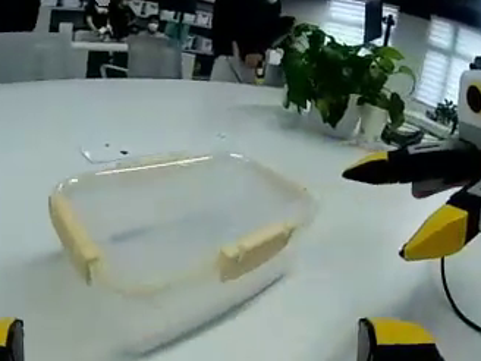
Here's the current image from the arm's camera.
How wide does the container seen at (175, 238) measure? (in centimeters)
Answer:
12.5 centimeters
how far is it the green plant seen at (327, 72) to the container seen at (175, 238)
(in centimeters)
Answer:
58.9 centimeters
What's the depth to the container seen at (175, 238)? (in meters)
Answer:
0.274 meters
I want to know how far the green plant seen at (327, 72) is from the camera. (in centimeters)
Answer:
66.5 centimeters
